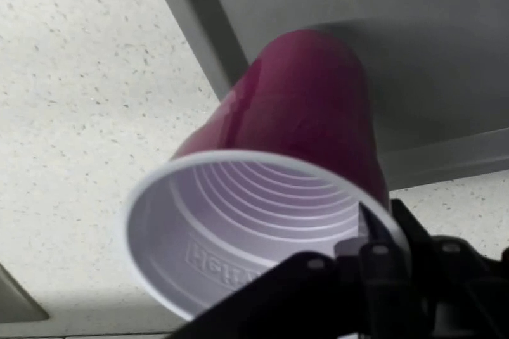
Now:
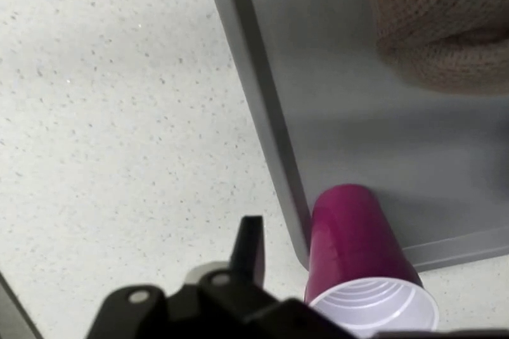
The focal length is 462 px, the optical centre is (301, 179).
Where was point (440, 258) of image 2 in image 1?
[464, 163]
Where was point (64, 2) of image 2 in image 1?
out of view
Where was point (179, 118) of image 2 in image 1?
out of view
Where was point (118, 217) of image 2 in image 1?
[11, 100]
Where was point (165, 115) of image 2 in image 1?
out of view
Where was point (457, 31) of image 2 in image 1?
out of view
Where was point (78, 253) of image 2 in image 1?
out of view
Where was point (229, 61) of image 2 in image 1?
out of view
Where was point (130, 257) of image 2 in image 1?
[47, 157]
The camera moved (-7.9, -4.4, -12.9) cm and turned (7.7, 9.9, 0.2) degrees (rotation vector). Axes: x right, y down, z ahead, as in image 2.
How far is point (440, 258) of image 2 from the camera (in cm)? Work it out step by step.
Match in image 1: (464, 163)
Lens distortion: small
Without the rotation = (464, 163) rotated by (-7.7, -9.9, -0.2) degrees = (379, 224)
Parallax in x = 379 − 440 = -61 px
Pixels from centre = 379 − 301 = 78 px
Depth = (focal length × move right − pixels from centre × move ahead) / parallax = (462 × (-7.9) − 78 × (-12.9)) / (-61) = (-3649.8 − (-1006.2)) / (-61) = -2643.6 / (-61) = 43.3 cm
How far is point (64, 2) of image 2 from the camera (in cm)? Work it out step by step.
Match in image 1: out of view, so can't triangulate
Depth by eye ≈ 28.9 cm
